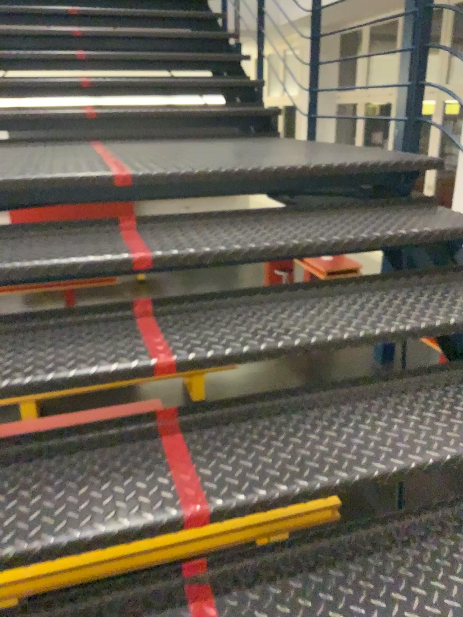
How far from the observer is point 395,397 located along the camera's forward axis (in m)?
1.34

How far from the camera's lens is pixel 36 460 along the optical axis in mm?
1118

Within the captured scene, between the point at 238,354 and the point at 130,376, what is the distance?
258 mm

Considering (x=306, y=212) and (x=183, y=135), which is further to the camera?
(x=183, y=135)

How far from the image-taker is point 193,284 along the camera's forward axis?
5.11ft

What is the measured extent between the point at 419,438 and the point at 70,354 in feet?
2.71

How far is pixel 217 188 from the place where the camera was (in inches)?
70.7

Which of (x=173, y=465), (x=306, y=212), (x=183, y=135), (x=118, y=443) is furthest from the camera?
(x=183, y=135)

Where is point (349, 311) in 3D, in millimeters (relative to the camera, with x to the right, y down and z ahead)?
(329, 25, 1433)

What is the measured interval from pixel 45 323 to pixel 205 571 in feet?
2.41

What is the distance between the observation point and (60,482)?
105 centimetres

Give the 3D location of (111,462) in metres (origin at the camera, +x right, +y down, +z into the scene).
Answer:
(-0.25, 0.34, 1.10)

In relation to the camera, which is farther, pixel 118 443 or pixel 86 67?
pixel 86 67

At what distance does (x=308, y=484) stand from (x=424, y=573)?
29cm

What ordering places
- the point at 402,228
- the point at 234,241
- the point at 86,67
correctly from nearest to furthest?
the point at 234,241
the point at 402,228
the point at 86,67

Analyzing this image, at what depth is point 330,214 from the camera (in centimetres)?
172

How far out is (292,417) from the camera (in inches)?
49.5

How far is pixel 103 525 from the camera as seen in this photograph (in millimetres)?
944

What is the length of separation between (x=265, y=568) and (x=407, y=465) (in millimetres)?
369

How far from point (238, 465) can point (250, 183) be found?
1.05 metres

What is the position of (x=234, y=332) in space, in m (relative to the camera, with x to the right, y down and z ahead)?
(0.01, 0.08, 1.32)

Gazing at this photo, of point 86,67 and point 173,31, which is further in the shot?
point 173,31

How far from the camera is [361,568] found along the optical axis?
105 centimetres
